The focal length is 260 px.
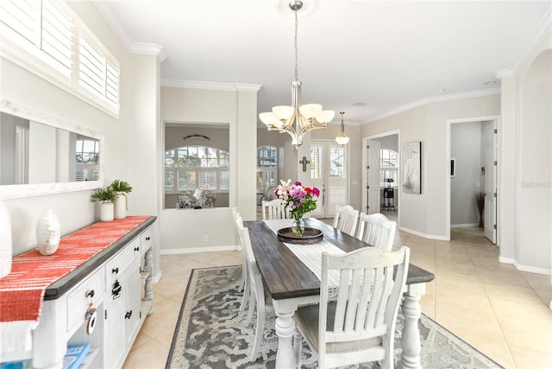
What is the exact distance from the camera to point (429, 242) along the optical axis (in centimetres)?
495

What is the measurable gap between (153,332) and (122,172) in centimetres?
166

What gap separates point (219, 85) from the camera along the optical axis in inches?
167

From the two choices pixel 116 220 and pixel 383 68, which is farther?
pixel 383 68

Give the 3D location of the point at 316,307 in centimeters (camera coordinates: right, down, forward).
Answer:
(27, 79, 166)

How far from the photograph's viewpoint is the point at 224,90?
4.32 metres

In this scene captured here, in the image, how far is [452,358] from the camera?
1839 millimetres

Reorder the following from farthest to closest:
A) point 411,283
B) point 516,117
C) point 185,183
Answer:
1. point 185,183
2. point 516,117
3. point 411,283

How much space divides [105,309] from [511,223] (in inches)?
196

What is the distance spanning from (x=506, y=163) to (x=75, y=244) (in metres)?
5.13

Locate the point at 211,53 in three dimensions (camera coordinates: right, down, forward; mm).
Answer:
(-804, -1640, 3211)

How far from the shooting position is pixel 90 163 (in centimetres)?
208

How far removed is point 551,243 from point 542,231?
16cm

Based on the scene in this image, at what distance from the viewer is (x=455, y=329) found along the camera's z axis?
219cm

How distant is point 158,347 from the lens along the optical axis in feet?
6.45

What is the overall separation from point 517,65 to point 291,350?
15.1 ft

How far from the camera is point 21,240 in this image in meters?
1.35

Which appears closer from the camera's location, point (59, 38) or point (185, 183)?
point (59, 38)

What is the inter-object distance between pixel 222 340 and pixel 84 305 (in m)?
1.20

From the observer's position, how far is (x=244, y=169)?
436 centimetres

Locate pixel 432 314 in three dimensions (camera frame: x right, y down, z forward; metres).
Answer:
(1.48, 1.23, 2.43)

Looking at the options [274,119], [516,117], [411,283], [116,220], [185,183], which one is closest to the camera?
[411,283]

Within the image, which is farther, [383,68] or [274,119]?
[383,68]
